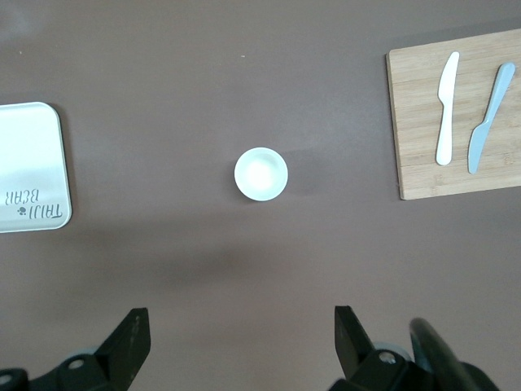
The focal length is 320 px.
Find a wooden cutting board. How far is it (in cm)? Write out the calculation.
Position in the image: (415, 68)
Edge pixels: (452, 41), (470, 191)
Apparent size = √((470 - 452)² + (191 - 41)²) = 151 px
Physical size ≈ 23.7 cm
Distance from the camera = focal length · physical size / apparent size = 320 · 23.7 / 151 = 50.2 cm
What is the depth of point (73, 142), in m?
0.545
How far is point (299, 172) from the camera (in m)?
0.528
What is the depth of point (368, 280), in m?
0.537
